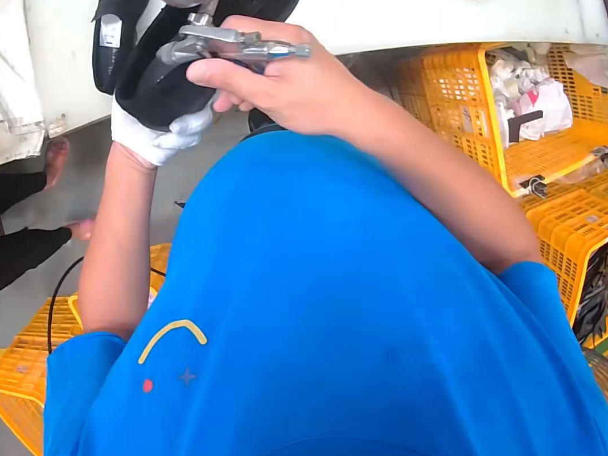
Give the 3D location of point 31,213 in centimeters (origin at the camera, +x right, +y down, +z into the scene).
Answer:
(-109.1, -3.8, 108.3)

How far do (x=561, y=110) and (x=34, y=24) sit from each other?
1.447 m

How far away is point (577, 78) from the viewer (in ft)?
2.750

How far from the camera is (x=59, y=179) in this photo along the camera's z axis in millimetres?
1152

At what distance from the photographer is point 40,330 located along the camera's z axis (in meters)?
1.154

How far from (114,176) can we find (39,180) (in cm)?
114.2

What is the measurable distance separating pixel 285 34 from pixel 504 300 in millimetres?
245

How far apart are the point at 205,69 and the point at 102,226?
0.237m

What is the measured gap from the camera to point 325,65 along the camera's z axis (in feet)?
0.721

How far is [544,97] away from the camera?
0.906 meters

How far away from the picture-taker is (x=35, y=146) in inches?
20.30

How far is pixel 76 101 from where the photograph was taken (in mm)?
506

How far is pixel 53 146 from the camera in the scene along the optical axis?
112.2cm

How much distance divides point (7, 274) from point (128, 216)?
98.9 cm

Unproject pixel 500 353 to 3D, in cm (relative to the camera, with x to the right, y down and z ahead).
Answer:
(12.9, 8.4, 19.4)

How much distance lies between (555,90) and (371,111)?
1095mm

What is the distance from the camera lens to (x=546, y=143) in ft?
3.162

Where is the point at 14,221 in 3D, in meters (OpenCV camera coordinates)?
(-1.159, -0.005, 1.045)
